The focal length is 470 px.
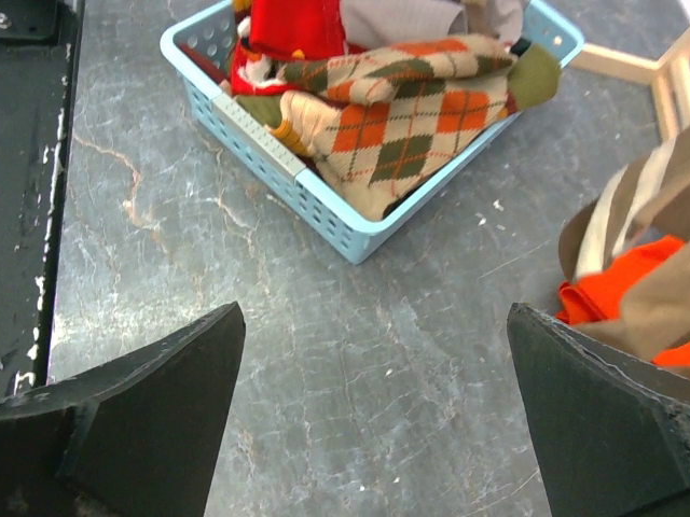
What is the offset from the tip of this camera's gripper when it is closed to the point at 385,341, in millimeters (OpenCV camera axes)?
(21, 45, 200)

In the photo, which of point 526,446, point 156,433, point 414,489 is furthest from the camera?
point 526,446

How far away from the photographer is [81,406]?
2.88 inches

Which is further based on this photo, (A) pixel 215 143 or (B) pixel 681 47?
(B) pixel 681 47

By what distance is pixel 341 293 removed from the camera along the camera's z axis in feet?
1.180

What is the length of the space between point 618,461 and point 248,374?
0.912ft

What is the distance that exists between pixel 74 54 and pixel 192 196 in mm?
173

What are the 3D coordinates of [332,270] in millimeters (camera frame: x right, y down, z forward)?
(-9, 10, 366)

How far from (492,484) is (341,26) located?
1.146ft

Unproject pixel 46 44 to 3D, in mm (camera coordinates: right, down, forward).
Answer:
(-249, -180, 410)

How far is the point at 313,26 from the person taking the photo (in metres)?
0.345

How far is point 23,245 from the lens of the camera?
34.2 centimetres

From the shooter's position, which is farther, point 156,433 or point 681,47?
point 681,47

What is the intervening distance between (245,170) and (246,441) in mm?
209

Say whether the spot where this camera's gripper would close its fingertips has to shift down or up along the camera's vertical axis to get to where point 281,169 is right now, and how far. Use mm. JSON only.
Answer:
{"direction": "up", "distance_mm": 75}

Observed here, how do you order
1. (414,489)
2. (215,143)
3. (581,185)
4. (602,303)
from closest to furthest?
(414,489) < (602,303) < (215,143) < (581,185)

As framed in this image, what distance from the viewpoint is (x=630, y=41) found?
1.754 feet

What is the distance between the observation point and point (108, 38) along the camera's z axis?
426 mm

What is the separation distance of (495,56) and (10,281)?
364 mm

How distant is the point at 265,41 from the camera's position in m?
0.330

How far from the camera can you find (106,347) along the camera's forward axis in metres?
0.323

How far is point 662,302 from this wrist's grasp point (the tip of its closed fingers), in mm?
151

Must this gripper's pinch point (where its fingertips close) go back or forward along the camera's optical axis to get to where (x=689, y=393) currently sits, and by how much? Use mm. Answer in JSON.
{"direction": "back", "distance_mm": 76}

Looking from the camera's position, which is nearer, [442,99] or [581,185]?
[442,99]

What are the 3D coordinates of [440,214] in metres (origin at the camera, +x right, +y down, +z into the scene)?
(0.084, -0.038, 0.400)

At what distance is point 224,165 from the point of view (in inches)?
15.37

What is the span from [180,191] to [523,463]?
1.084 feet
